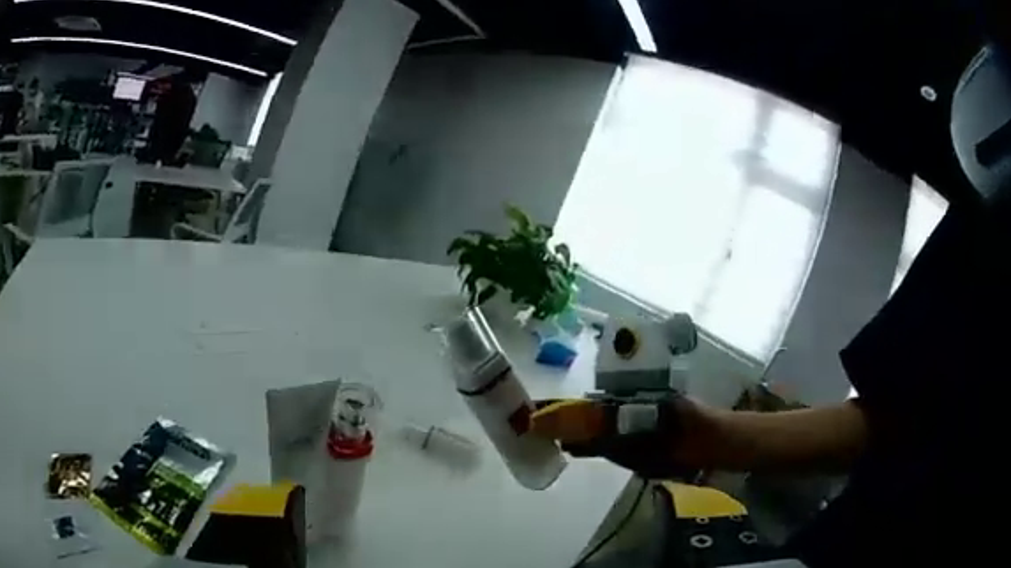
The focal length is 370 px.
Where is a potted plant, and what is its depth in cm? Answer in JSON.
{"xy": [516, 267], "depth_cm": 108.0}
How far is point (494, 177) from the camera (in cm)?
286.6
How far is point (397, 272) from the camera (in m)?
1.344
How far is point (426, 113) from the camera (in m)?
3.236
